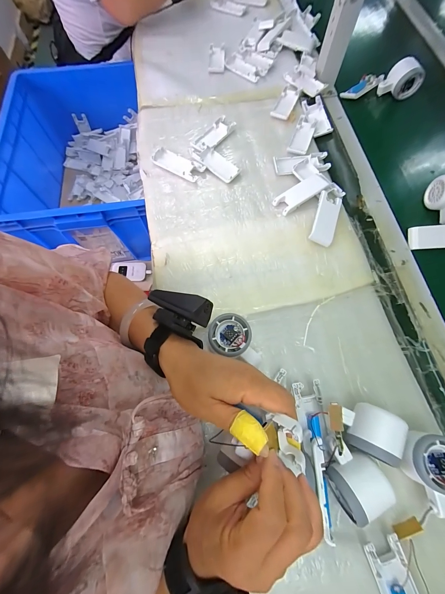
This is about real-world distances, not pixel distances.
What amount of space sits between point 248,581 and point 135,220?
1.931ft

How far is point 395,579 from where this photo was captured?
0.897 ft

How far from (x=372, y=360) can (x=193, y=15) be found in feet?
3.196

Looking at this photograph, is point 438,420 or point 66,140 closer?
point 438,420

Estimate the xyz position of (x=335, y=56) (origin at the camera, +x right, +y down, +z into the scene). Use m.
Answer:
(0.244, -0.519, 0.534)

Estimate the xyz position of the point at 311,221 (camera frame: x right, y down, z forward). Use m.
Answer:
(0.155, -0.131, 0.433)

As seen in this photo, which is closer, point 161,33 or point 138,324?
point 138,324

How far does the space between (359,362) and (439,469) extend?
0.452 feet

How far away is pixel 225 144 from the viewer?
513 mm

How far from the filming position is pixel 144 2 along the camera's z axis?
64.0 cm

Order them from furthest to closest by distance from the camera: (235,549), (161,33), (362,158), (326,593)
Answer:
(161,33) → (362,158) → (326,593) → (235,549)

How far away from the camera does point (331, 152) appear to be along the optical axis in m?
0.494

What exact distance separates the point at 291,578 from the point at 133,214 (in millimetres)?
632

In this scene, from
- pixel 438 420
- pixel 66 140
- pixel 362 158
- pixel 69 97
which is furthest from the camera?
pixel 66 140

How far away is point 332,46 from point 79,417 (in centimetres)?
77.9

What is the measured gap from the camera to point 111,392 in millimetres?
226

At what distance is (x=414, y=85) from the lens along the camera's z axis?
0.560 m

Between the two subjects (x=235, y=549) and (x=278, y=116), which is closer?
(x=235, y=549)

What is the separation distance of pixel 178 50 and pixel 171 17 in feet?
0.380

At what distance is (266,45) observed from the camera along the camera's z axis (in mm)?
614

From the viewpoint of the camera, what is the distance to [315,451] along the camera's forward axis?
0.285 m

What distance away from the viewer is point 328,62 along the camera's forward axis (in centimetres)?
54.3

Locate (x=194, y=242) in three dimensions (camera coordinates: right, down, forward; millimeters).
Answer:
(-49, -95, 432)
